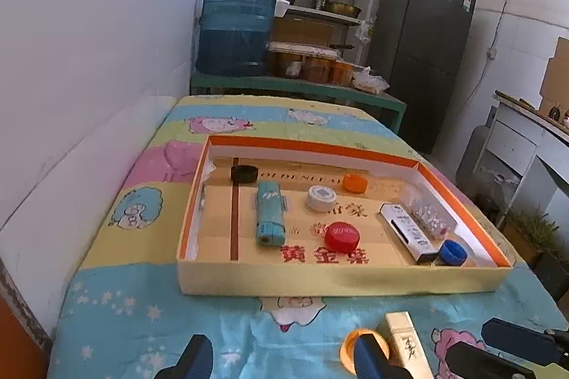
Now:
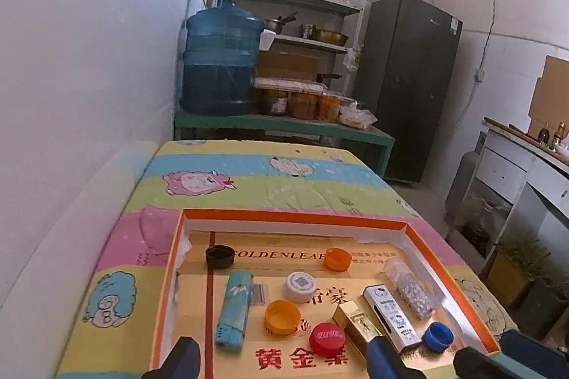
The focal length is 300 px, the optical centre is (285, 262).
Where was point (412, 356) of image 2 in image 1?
[429, 267]
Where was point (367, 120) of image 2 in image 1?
[379, 85]
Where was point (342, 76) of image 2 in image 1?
[355, 47]
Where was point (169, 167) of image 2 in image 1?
[189, 114]
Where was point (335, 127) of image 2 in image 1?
[348, 91]
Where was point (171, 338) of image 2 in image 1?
[197, 237]
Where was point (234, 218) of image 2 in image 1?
[257, 145]
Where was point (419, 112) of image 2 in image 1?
[431, 85]
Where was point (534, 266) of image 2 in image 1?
[543, 239]
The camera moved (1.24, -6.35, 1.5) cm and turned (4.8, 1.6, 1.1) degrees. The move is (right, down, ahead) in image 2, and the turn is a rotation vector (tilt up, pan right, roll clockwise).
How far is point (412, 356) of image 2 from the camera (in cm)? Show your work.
In image 1: (429, 267)
Lens distortion: too large to triangulate
Depth by eye ≈ 25.0 cm
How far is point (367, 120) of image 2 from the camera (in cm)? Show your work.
In image 1: (379, 85)
Lens distortion: too large to triangulate
Depth by eye ≈ 102.7 cm
